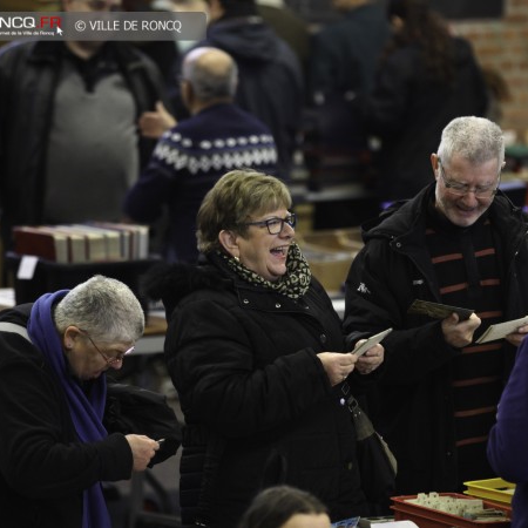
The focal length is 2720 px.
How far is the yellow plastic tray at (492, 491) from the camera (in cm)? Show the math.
Endpoints: (464, 482), (514, 494)
Actual size ≈ 14.2 cm
Size in pixels = √((514 − 464)² + (494 − 482)²) = 51 px
Distance = focal length × actual size / size in pixels = 2720 × 14.2 / 51 = 757.3 cm
